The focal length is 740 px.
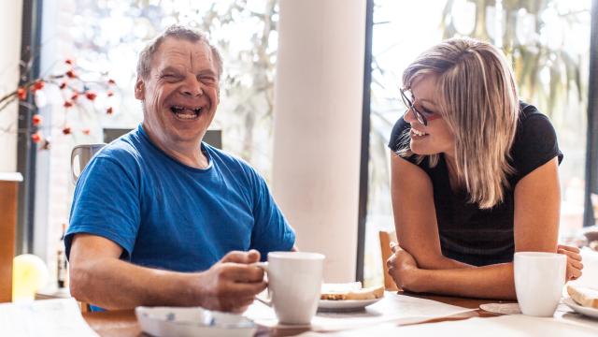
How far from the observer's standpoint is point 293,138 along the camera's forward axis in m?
2.97

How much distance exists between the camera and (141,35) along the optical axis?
13.3 ft

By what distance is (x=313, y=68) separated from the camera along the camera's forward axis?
2.92m

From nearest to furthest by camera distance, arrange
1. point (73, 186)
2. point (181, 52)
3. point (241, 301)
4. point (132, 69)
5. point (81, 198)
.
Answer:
point (241, 301)
point (81, 198)
point (181, 52)
point (73, 186)
point (132, 69)

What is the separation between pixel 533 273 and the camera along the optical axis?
123 cm

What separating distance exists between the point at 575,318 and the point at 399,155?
605 mm

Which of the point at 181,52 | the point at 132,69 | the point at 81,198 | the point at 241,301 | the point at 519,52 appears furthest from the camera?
the point at 132,69

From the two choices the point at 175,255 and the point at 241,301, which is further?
the point at 175,255

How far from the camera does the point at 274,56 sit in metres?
3.63

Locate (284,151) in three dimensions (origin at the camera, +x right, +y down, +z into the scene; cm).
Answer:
(-6, -7, 300)

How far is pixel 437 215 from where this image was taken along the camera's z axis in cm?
175

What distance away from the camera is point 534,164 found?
1547 mm

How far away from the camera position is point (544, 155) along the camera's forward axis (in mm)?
1558

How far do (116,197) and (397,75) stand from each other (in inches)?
87.3

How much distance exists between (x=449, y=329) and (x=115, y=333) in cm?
48

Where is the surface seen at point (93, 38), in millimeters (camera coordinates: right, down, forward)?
(-1156, -729, 4156)

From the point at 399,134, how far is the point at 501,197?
294mm

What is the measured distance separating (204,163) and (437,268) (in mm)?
558

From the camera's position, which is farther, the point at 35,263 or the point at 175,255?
the point at 35,263

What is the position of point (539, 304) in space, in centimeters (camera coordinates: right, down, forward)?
(40, 23, 123)

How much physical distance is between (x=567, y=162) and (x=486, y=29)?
676 mm

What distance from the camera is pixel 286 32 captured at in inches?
117
